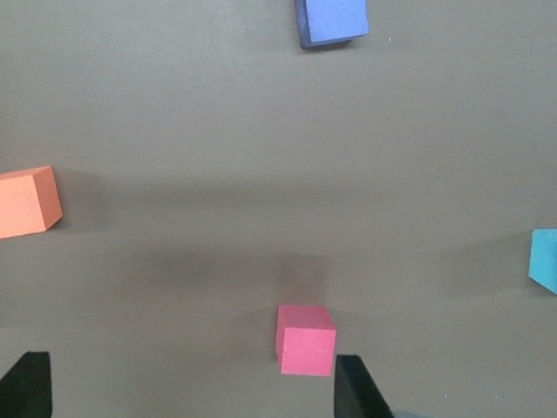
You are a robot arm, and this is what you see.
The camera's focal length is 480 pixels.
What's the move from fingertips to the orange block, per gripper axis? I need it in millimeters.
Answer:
left: 206 mm, up: 12 mm and forward: 343 mm
